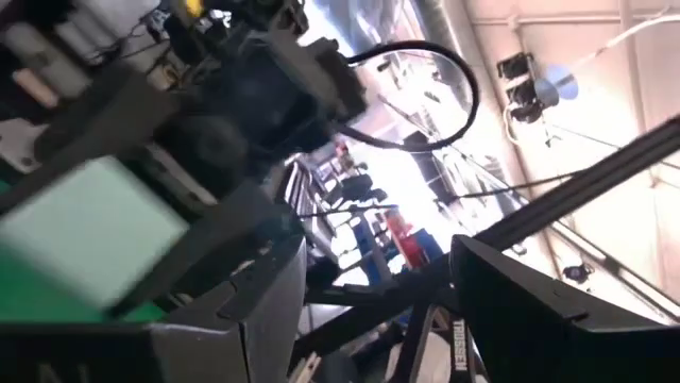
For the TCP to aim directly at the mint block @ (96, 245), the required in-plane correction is 74 millimeters to the left and 13 millimeters up.
